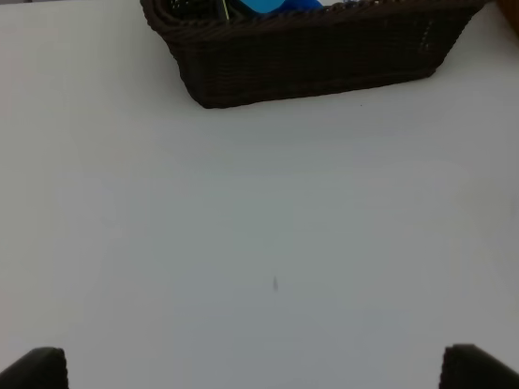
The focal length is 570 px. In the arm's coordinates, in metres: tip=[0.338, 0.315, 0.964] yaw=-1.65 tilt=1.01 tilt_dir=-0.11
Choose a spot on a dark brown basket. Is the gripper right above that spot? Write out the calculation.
Dark brown basket: pixel (308, 50)
Spot straight below the gripper: below the picture
Error right in the picture ≈ 0.066 m
Error up in the picture ≈ 0.350 m
Picture right, in the arm's axes = (cos(yaw), sin(yaw)) = (cos(-1.65), sin(-1.65)) = (-0.079, -0.997)
Picture up, in the arm's axes = (-sin(yaw), cos(yaw)) = (0.997, -0.079)
Move = error right * picture right + error up * picture up = 0.066 * (-0.079, -0.997) + 0.350 * (0.997, -0.079) = (0.344, -0.093) m
New position = tip + move = (0.338, 0.315) + (0.344, -0.093) = (0.682, 0.222) m
Length of the move = sqrt(0.344^2 + (-0.093)^2) = 0.356 m
Lined up (within 0.02 m)? 0.356 >= 0.02, so no
